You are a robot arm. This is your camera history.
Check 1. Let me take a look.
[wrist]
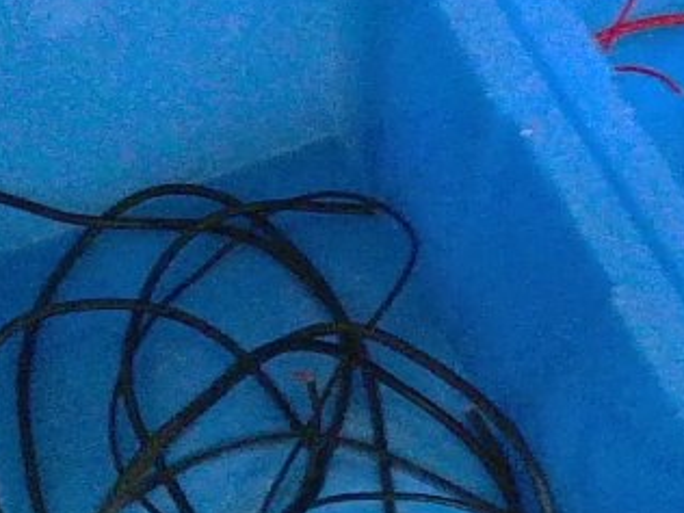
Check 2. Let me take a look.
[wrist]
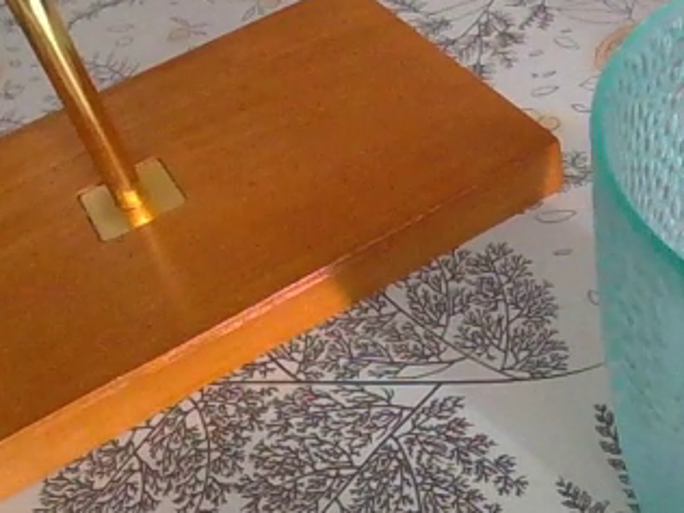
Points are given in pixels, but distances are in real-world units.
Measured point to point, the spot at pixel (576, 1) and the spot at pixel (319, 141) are 12.1cm apart.
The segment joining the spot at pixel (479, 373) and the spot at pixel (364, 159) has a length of 7.3cm.
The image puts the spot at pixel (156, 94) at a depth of 28.0cm.
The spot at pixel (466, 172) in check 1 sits 17.5cm from the camera.
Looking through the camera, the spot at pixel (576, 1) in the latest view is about 30.2cm away.
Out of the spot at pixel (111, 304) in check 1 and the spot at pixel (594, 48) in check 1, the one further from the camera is the spot at pixel (111, 304) in check 1.
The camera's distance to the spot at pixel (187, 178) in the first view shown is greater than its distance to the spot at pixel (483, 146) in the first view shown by 9.6cm.
